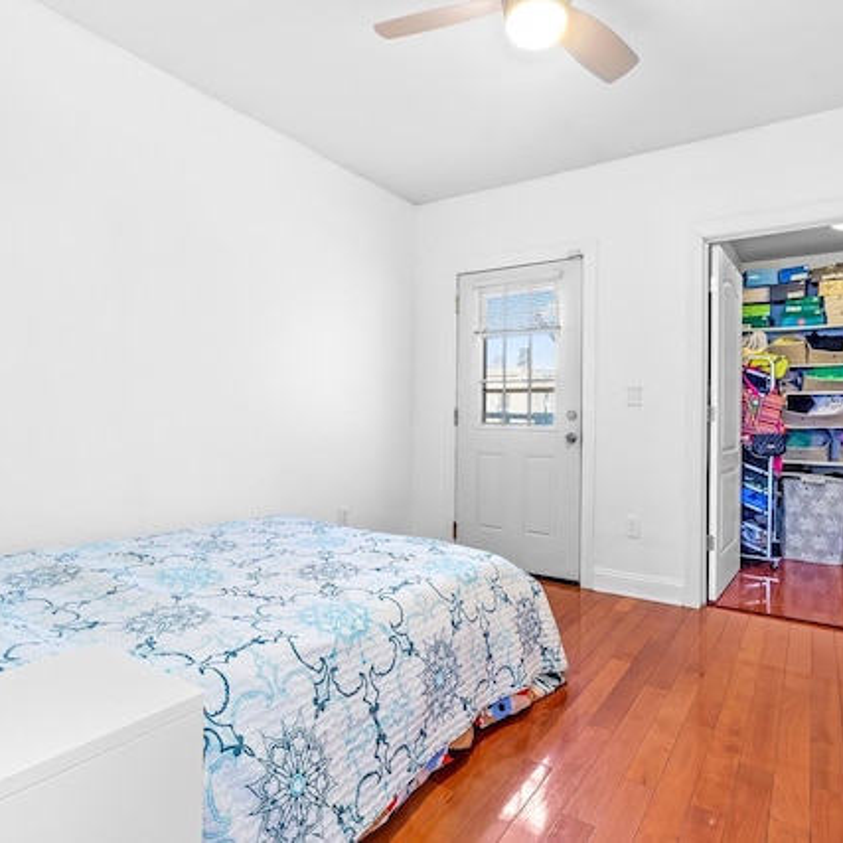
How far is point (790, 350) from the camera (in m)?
4.521
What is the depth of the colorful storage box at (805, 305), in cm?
447.9
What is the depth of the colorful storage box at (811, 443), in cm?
459.8
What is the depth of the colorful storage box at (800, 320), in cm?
449.6
